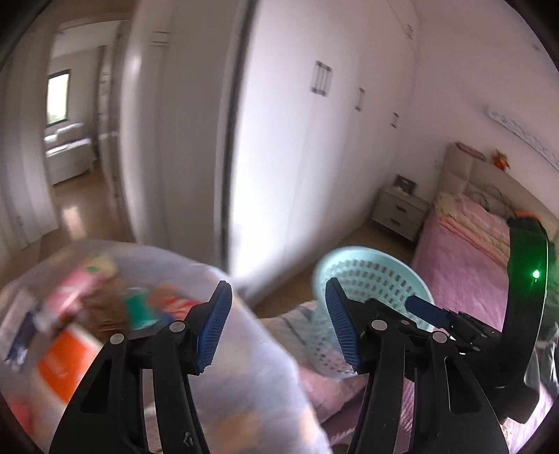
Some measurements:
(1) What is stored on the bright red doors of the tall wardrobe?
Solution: The wardrobe doors are white, not red.
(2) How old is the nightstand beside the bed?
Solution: The photo can't tell us how old the nightstand is.
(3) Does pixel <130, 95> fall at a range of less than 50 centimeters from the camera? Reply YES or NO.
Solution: NO
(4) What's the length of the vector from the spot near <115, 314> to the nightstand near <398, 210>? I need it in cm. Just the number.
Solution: 209.0
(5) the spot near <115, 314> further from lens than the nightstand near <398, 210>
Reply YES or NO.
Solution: NO
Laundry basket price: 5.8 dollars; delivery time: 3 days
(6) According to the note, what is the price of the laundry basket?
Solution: 5.8 dollars
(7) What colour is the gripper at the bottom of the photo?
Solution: The gripper is black.
